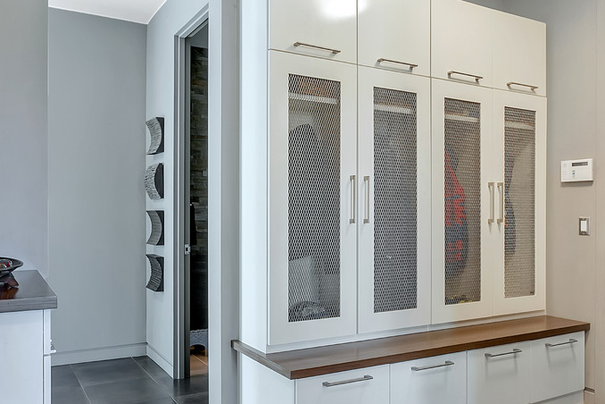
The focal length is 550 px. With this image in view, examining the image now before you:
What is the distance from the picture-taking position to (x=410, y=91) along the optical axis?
9.36ft

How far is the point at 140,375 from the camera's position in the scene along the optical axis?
363 cm

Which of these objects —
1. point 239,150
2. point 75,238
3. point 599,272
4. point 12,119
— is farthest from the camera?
point 75,238

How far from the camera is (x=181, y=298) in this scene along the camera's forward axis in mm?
3618

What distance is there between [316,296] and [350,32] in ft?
4.12

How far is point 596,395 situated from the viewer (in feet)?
10.6

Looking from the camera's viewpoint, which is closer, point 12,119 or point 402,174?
point 12,119

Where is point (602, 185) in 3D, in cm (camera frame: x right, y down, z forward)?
(167, -9, 320)

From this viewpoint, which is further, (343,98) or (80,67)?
(80,67)

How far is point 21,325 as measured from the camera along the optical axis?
1.50 m

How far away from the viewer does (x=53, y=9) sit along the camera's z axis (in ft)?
12.5

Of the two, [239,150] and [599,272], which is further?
[599,272]

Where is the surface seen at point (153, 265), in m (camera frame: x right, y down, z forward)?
(-1.09, 0.46, 3.93)

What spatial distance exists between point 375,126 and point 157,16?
6.85ft

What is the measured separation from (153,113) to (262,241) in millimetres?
1987

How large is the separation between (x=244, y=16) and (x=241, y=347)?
160 centimetres

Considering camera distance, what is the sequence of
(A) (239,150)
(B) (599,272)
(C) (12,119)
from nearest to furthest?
(C) (12,119) → (A) (239,150) → (B) (599,272)

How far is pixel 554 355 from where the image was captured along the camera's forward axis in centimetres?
311

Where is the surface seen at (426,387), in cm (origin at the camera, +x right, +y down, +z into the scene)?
(58, 86, 260)

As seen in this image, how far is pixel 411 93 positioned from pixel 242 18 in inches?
36.8

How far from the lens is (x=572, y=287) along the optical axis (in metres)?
3.35

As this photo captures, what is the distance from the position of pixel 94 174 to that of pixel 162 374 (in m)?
1.52

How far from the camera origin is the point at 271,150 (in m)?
2.43
